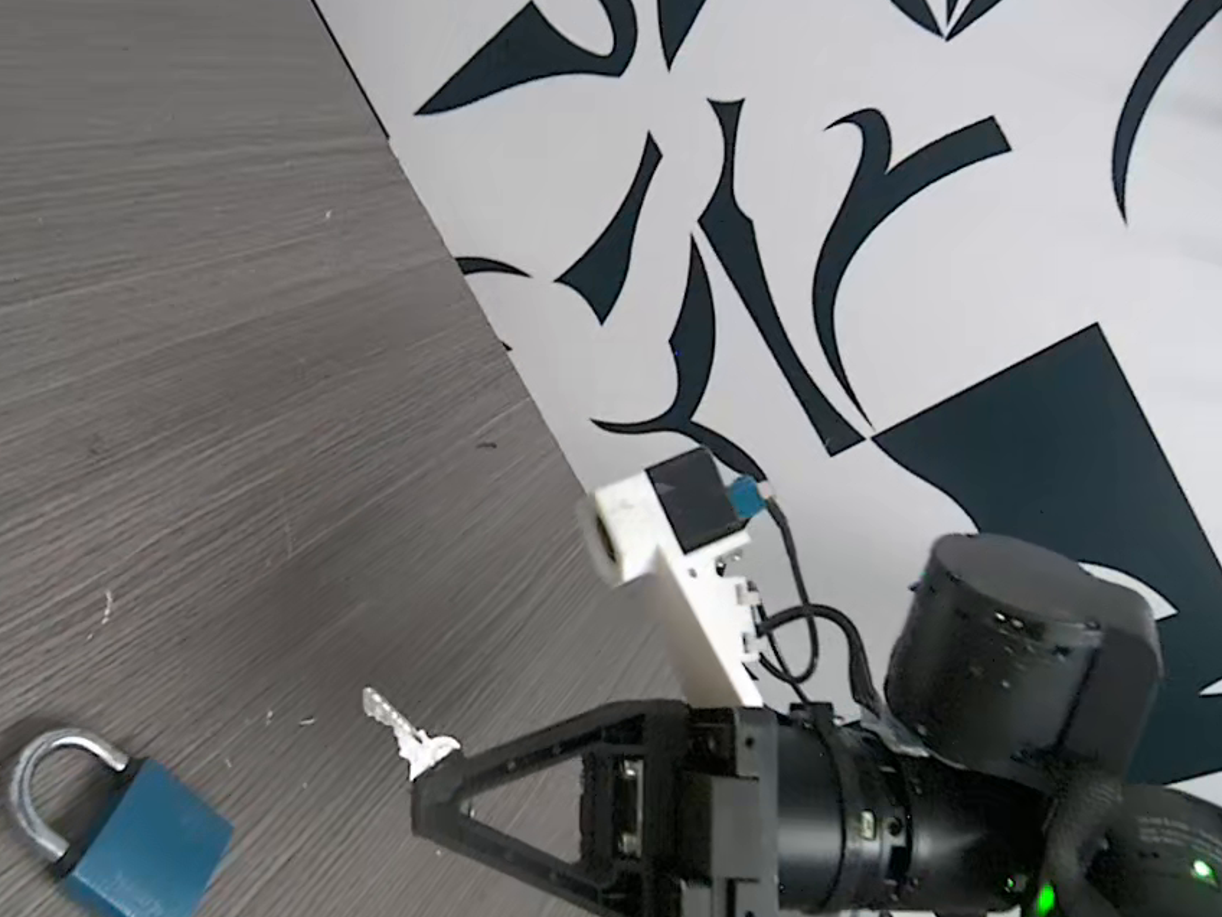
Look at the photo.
How far does the camera sit from the textured blue padlock located at column 143, row 867 (centimetres)? Reply in plain English. Answer: About 30.5 cm from the camera.
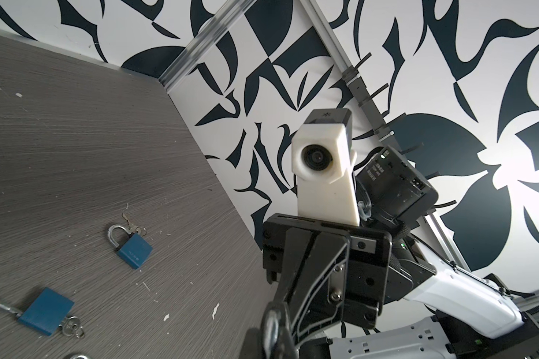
How far does the camera sit from the blue lock located at column 45, row 316 (centimetres)? Reply in plain English. Answer: About 26.7 cm from the camera.
